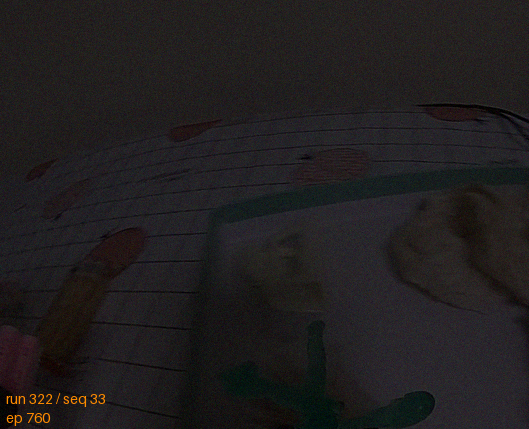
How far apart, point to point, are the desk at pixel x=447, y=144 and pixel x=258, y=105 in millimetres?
226 mm
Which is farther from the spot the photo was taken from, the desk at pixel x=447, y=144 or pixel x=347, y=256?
the desk at pixel x=447, y=144
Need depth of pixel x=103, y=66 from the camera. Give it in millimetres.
501 mm
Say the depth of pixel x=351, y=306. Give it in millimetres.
223 mm
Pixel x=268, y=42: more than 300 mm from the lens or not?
yes
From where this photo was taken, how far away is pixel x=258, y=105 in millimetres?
474 mm
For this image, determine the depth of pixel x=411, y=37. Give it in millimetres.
387 mm
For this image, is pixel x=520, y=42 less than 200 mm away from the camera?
no
